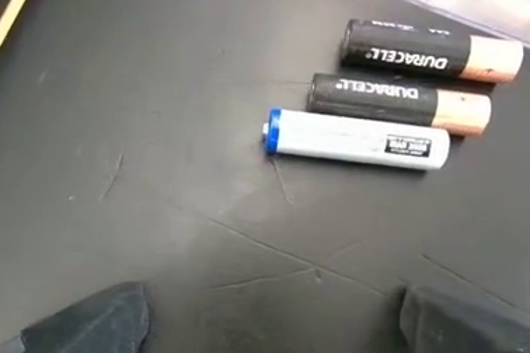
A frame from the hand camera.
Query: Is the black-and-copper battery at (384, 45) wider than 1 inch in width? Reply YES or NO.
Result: NO.
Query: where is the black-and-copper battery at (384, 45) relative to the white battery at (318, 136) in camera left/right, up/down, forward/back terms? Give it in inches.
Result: Right 0.7 inches / up 0.9 inches / forward 0.2 inches.
